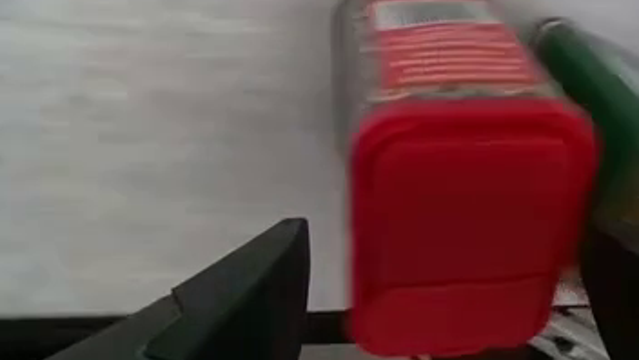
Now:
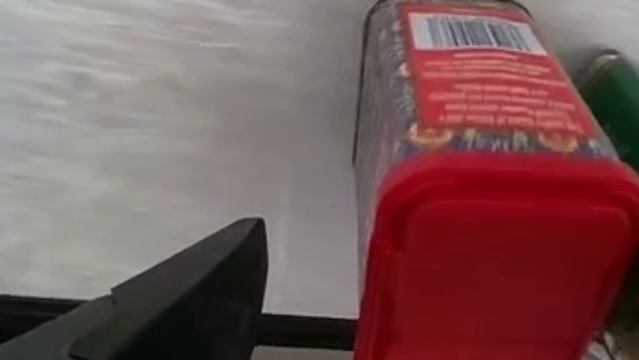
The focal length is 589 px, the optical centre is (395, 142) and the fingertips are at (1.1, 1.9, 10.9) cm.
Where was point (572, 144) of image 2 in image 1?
[519, 90]
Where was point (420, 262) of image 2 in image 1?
[391, 206]
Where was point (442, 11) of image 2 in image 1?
out of view
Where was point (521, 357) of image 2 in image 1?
[499, 294]
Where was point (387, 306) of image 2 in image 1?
[367, 253]
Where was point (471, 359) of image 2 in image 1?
[451, 299]
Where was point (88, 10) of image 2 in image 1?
[81, 35]
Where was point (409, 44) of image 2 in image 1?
[374, 26]
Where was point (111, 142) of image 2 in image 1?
[114, 158]
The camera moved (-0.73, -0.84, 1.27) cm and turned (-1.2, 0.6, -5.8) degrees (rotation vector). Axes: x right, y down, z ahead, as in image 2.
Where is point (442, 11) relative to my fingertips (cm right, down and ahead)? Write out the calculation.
Match in image 1: out of view, so can't triangulate
Estimated depth ≈ 13.9 cm
Right of the camera = (x - centre x) * depth / focal length = (442 - 395) * 13.9 / 589 = 1.1 cm
Down from the camera = (y - centre y) * depth / focal length = (11 - 142) * 13.9 / 589 = -3.1 cm
Offset = (right, down, depth) - fingertips = (1.1, -3.1, 13.9) - (1.1, 1.9, 10.9) = (0.0, -5.0, 3.0) cm
Would the fingertips close on that exact spot? no
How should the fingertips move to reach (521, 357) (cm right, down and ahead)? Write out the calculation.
Match in image 1: (499, 294)
Lens distortion: small
Without the rotation = (499, 294) rotated by (1.2, -0.6, 5.8) degrees = (477, 290)
Shift in y = 290 - 357 = -67 px
Pixels from centre = 290 - 142 = 148 px
Depth = (focal length * move down - pixels from centre * move ahead) / shift = (589 * (-0.84) - 148 * 1.27) / (-67) = (-494.76 - 187.96) / (-67) = -682.72 / (-67) = 10.2 cm
Right of the camera = (x - centre x) * depth / focal length = (521 - 395) * 10.2 / 589 = 2.2 cm
Down from the camera = (y - centre y) * depth / focal length = (357 - 142) * 10.2 / 589 = 3.7 cm
Offset = (right, down, depth) - fingertips = (2.2, 3.7, 10.2) - (1.1, 1.9, 10.9) = (1.1, 1.8, -0.7) cm
Would the fingertips close on that exact spot? maybe
